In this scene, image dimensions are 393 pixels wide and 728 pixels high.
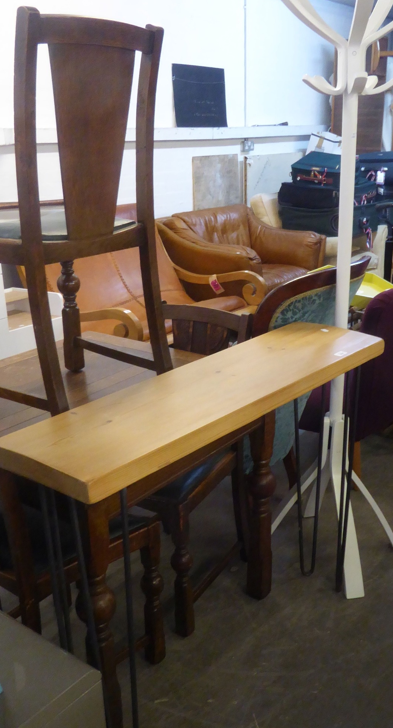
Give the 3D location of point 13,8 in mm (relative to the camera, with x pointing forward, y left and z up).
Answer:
(3513, 972, 1892)

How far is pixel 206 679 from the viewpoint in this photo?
5.62 feet

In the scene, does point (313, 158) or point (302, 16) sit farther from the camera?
point (313, 158)

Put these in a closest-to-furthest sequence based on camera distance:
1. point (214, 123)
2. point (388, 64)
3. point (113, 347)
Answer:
point (113, 347)
point (214, 123)
point (388, 64)

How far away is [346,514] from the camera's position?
1.90 meters

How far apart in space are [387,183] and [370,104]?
3.78ft

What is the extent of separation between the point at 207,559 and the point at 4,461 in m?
1.21

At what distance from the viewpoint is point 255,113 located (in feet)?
17.9

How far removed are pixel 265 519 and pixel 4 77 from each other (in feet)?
9.30

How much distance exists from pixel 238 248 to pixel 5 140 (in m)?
1.57

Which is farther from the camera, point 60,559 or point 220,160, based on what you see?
point 220,160

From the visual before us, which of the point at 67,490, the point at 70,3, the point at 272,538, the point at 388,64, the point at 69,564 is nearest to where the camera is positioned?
the point at 67,490

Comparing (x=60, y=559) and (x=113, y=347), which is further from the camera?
(x=113, y=347)

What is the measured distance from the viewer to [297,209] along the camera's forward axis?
4.99 metres

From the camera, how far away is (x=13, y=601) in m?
2.02

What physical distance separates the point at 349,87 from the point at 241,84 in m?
3.79

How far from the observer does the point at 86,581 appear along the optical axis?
1.24m

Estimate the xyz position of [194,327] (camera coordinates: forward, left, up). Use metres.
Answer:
(2.19, 0.01, 0.12)

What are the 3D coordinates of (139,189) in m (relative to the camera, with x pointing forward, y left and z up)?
(1.52, 0.13, 0.41)

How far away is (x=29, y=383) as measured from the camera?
163cm

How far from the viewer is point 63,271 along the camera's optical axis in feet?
5.55

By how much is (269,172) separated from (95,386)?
4351 mm

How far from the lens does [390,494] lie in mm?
2573
